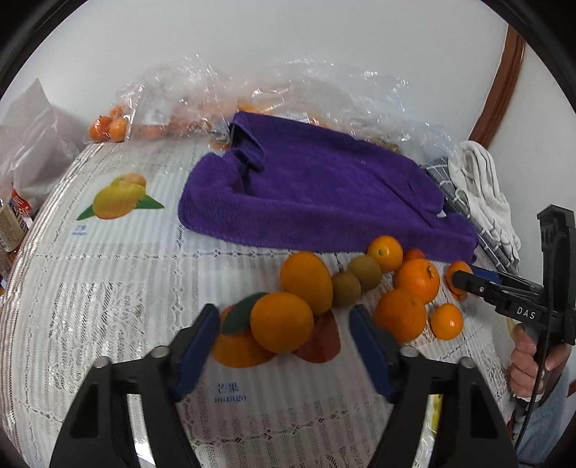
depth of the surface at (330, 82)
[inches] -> about 12.1 inches
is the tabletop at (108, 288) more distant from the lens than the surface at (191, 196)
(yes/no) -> no
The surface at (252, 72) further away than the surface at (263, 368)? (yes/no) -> yes
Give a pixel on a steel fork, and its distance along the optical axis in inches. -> I don't see the steel fork anywhere in the frame.
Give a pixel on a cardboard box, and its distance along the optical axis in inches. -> I can't answer that: there isn't a cardboard box in the photo.
